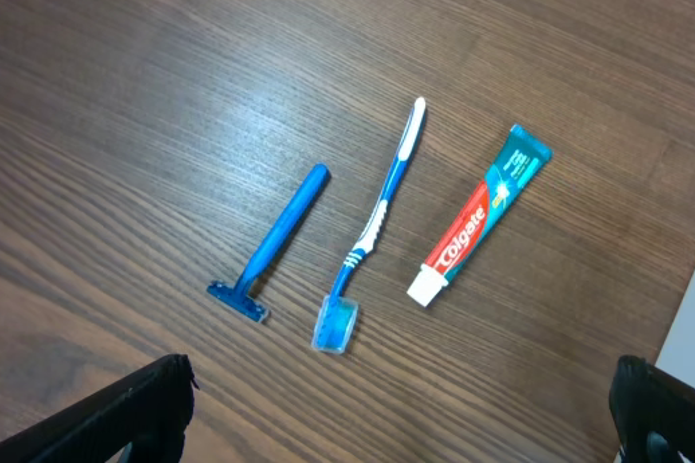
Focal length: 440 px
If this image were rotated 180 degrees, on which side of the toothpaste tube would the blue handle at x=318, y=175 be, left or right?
Right.
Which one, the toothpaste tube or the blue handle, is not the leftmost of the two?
The toothpaste tube.
